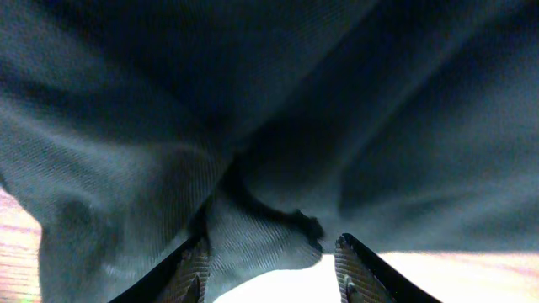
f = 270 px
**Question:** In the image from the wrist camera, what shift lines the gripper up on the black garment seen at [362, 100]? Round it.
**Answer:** Right by 3 cm and up by 5 cm.

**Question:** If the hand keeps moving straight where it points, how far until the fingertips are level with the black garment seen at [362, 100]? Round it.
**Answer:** Roughly 1 cm.

